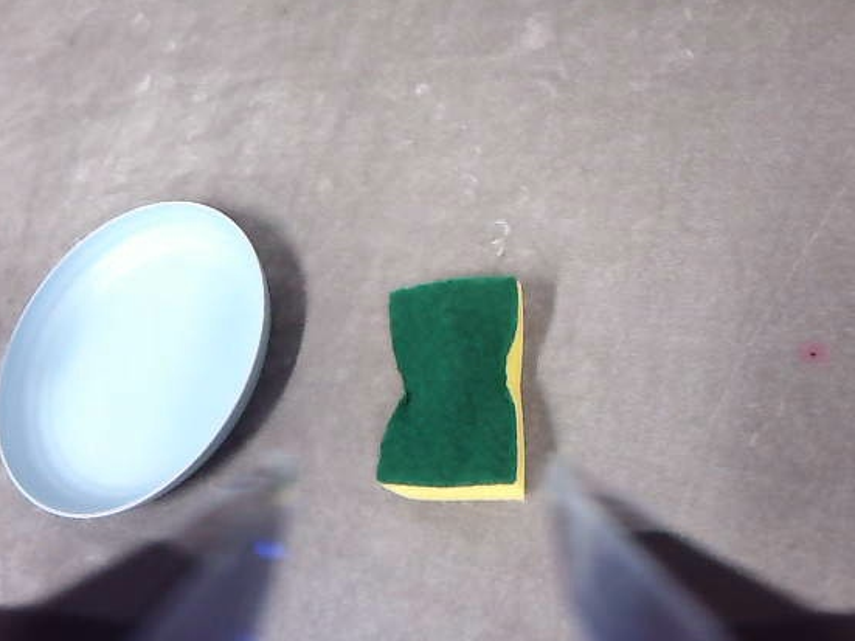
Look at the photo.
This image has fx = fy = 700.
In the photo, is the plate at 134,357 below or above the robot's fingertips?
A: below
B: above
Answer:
B: above
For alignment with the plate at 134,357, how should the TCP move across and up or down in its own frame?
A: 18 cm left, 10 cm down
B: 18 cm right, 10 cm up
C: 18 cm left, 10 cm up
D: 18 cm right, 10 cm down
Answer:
A: 18 cm left, 10 cm down
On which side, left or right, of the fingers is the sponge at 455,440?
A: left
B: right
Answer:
B: right
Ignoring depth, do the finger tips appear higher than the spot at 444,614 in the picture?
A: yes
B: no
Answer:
A: yes
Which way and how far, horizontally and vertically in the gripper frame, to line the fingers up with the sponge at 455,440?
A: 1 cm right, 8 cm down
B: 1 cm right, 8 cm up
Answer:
A: 1 cm right, 8 cm down
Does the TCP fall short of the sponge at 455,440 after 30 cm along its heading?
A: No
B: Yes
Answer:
A: No
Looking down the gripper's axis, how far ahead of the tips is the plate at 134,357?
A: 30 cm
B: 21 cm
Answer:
A: 30 cm
